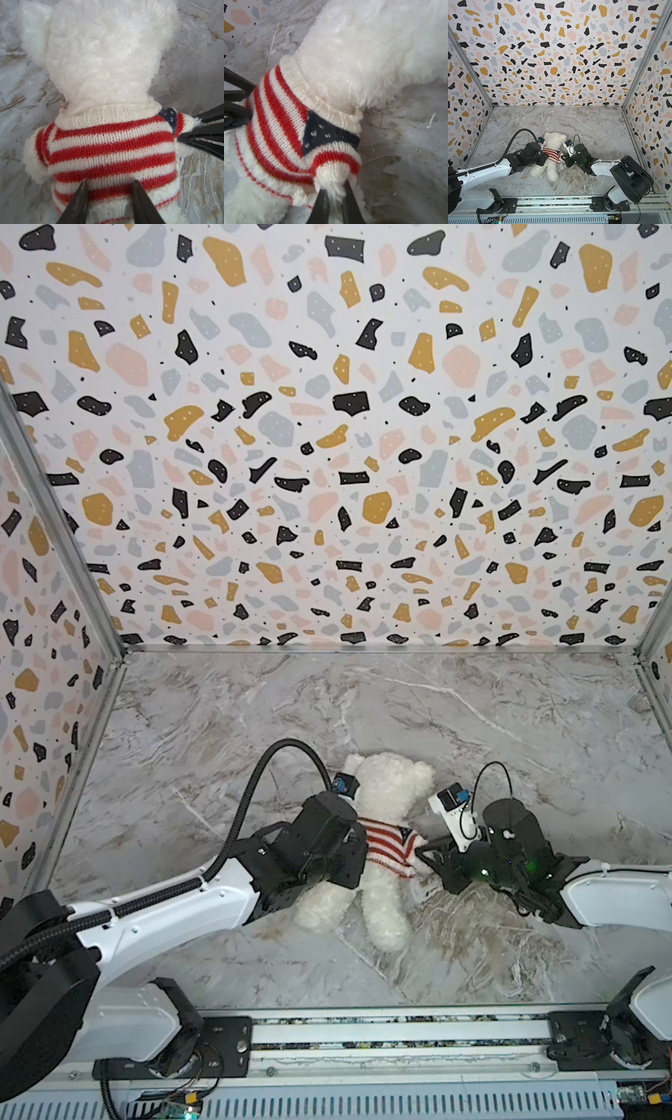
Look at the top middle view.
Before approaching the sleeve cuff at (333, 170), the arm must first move 0 inches left and 1 inch up.
